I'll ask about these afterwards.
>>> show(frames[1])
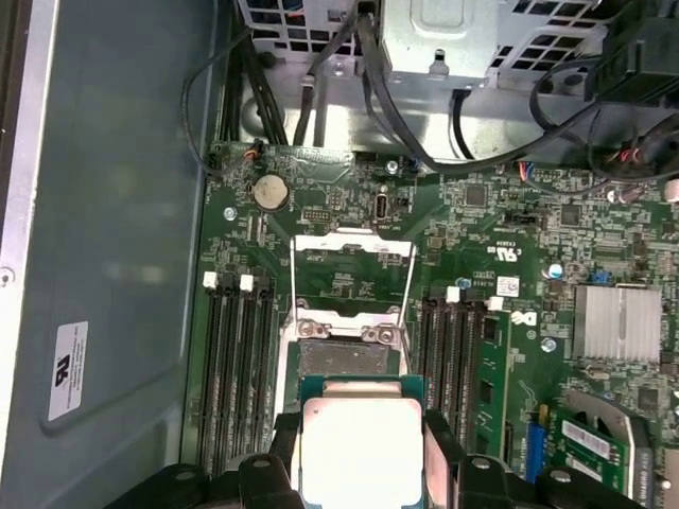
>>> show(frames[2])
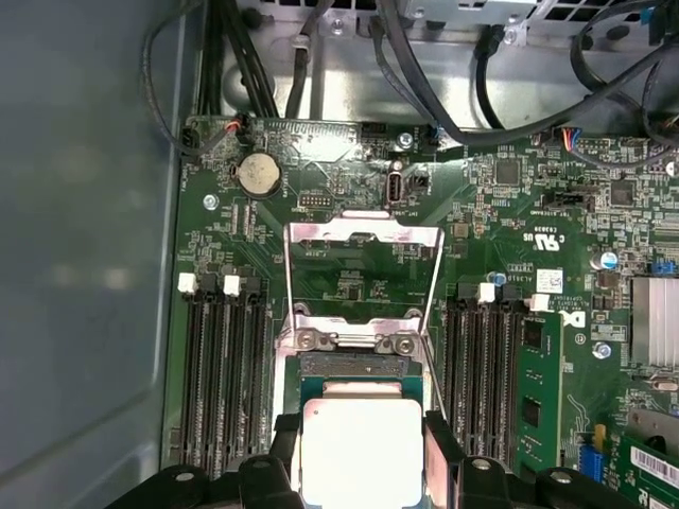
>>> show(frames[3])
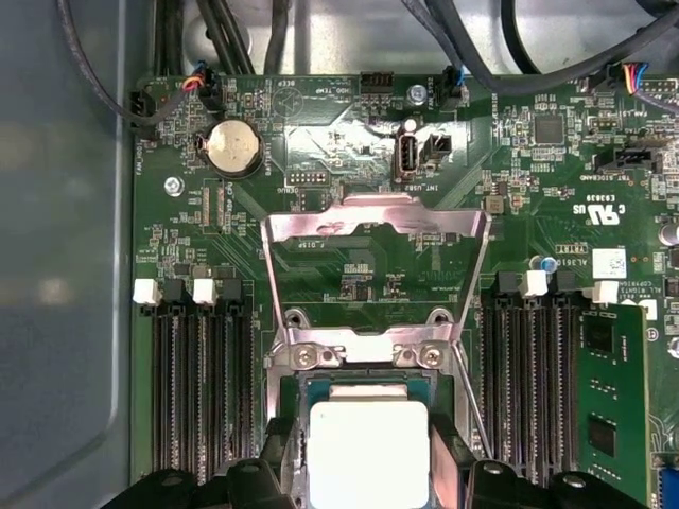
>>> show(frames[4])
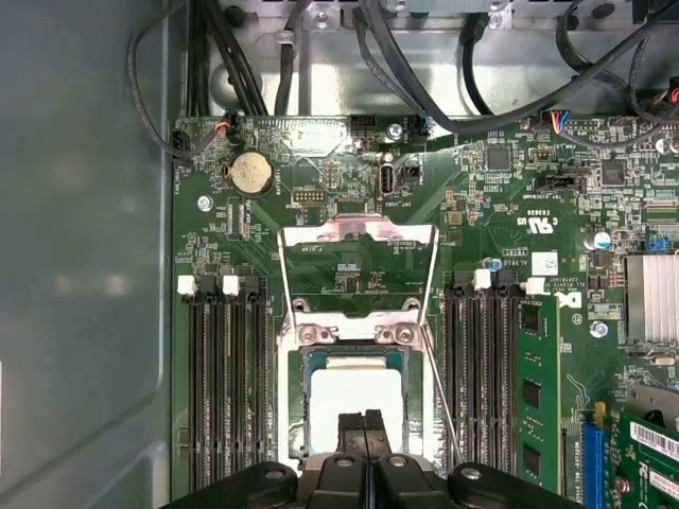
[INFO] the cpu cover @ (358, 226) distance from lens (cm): 21
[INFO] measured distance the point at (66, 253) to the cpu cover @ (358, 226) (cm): 12
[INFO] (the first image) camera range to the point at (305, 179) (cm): 25
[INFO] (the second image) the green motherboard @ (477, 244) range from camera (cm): 21
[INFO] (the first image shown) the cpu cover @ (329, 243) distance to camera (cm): 25
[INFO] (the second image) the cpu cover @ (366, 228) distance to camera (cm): 16
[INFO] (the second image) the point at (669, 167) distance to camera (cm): 21
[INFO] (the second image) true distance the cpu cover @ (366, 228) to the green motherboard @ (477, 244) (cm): 8
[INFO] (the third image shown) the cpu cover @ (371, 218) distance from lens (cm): 16
